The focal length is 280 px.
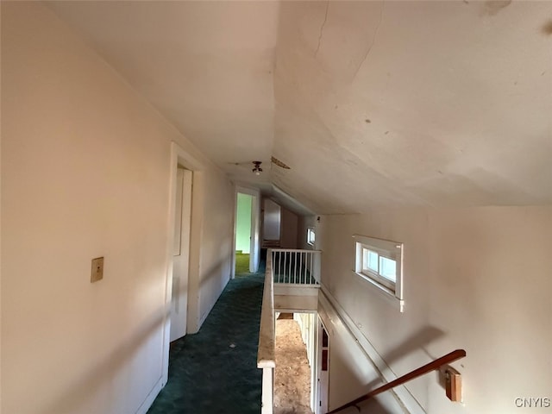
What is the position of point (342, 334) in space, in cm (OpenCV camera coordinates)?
(94, 178, 391)

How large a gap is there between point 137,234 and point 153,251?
0.30 metres

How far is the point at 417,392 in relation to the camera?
2.03 metres

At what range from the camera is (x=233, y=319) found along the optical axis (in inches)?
146

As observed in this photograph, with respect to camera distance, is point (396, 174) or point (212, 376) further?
point (212, 376)

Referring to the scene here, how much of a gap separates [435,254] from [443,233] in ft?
0.54

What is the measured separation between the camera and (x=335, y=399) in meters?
4.33

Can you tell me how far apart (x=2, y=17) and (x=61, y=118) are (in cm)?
34

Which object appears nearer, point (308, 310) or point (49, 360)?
point (49, 360)

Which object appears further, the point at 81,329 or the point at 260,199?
the point at 260,199

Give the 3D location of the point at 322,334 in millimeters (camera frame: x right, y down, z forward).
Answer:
(906, 2498, 5484)

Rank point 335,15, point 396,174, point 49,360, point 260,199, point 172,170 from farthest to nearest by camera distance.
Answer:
point 260,199 > point 172,170 > point 396,174 > point 49,360 > point 335,15

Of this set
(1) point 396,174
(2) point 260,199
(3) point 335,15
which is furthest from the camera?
(2) point 260,199

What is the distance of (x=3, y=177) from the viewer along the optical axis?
85cm

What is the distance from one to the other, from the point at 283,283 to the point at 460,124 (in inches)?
200

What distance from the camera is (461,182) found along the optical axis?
1312 millimetres

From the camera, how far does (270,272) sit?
3141 mm

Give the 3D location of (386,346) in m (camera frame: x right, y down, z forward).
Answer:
(1.01, 1.27, 2.55)

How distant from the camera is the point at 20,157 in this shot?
0.91 meters

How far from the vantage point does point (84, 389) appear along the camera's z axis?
130 cm

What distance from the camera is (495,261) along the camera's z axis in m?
1.37

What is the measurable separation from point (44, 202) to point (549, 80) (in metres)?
1.57

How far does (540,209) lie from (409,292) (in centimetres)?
122
